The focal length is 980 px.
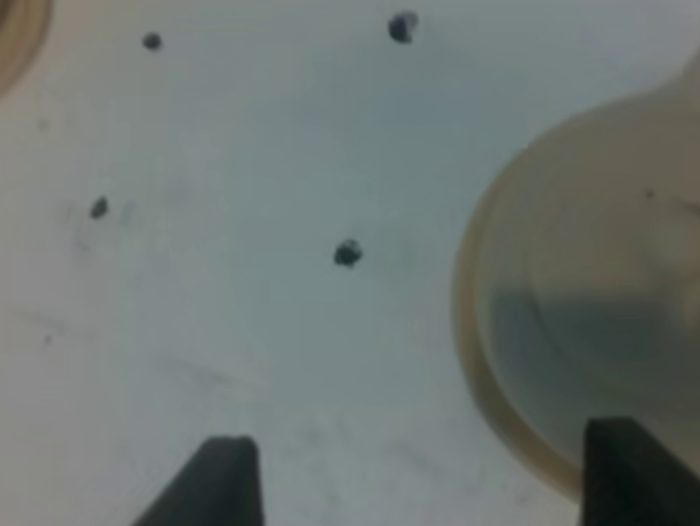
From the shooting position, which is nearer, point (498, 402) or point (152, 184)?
point (498, 402)

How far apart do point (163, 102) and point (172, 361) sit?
8.3 cm

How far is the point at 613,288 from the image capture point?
19.4cm

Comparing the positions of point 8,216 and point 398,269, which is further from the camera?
point 8,216

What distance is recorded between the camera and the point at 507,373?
21.3 centimetres

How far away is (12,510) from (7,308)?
0.201ft

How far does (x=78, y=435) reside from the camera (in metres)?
0.295

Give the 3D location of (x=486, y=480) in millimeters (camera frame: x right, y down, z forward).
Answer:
(36, 57, 258)

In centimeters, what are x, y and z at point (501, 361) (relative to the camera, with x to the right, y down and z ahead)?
(3.3, 2.1, 21.4)

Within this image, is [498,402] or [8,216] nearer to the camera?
[498,402]

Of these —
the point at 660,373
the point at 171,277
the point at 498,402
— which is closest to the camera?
the point at 660,373

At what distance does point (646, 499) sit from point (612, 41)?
0.200 meters

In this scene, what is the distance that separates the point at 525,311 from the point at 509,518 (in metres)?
0.075

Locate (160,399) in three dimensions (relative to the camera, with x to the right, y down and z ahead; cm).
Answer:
(-5.5, 4.0, 29.0)

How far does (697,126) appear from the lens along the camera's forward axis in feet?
0.650

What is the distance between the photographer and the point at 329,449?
0.272m

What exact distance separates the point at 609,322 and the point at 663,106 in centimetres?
4.9

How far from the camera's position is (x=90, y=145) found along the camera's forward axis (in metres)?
0.316

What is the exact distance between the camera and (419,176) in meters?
0.281

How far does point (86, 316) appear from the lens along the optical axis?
30.3 centimetres

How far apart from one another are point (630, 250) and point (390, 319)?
95 millimetres

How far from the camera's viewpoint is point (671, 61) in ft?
0.871

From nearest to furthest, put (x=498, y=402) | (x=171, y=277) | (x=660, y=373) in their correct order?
(x=660, y=373)
(x=498, y=402)
(x=171, y=277)
